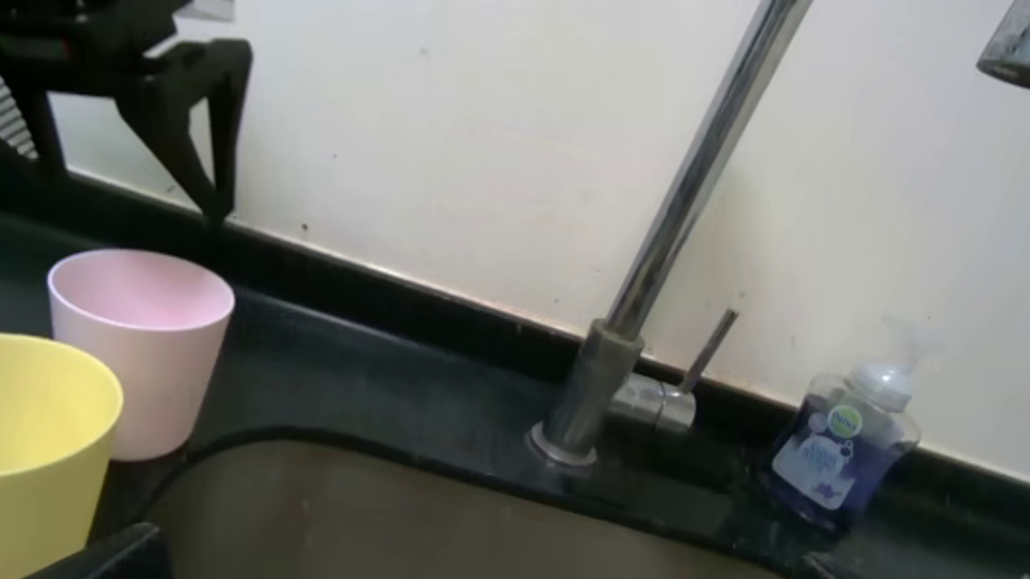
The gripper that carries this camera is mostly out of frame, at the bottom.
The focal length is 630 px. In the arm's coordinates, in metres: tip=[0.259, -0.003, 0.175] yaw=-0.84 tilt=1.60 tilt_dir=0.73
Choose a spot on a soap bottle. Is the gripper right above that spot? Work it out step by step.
Soap bottle: at (845, 448)
Spot straight below the gripper: below the picture
Offset right in the picture ≈ 0.295 m
Offset up in the picture ≈ 0.294 m
Picture right, in the arm's axes = (cos(yaw), sin(yaw)) = (cos(-0.84), sin(-0.84)) = (0.667, -0.745)
Picture up, in the arm's axes = (-sin(yaw), cos(yaw)) = (0.745, 0.667)
Move = offset right * picture right + offset up * picture up = 0.295 * (0.667, -0.745) + 0.294 * (0.745, 0.667) = (0.416, -0.024) m
Target = tip + move = (0.259, -0.003) + (0.416, -0.024) = (0.675, -0.027) m
Distance to move = sqrt(0.416^2 + (-0.024)^2) = 0.417 m
Lined up (within 0.02 m)? 0.417 >= 0.02, so no
